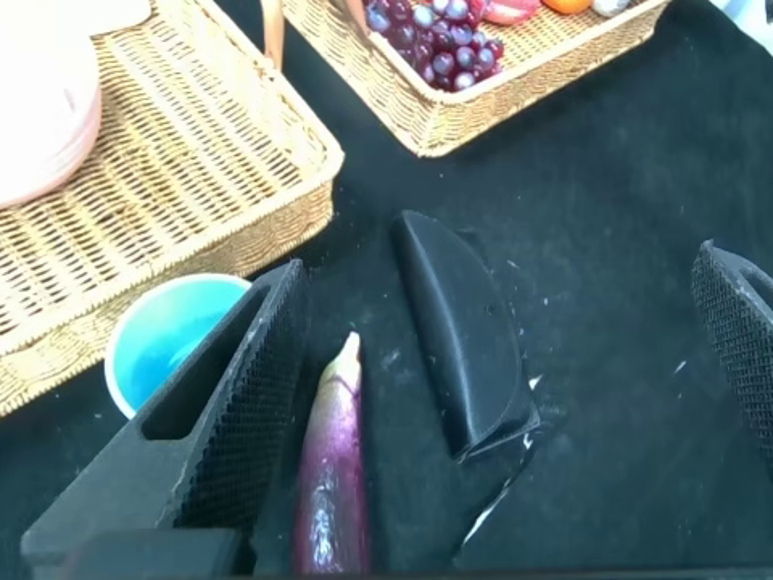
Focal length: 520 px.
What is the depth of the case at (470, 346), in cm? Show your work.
Actual span ≈ 16.6 cm
Edges: (436, 220), (498, 447)
Apparent span = sqrt((498 - 436)^2 + (447 - 220)^2) = 235 px
Distance from the camera = focal length * actual span / apparent span = 520 * 16.6 / 235 = 36.7 cm
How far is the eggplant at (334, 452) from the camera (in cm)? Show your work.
Actual span ≈ 3.2 cm
Edges: (303, 452), (361, 452)
Apparent span = 361 - 303 = 58 px
Distance from the camera = focal length * actual span / apparent span = 520 * 3.2 / 58 = 28.7 cm
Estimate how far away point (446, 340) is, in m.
0.346
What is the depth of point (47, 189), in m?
0.309
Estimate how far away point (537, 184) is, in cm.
47.4
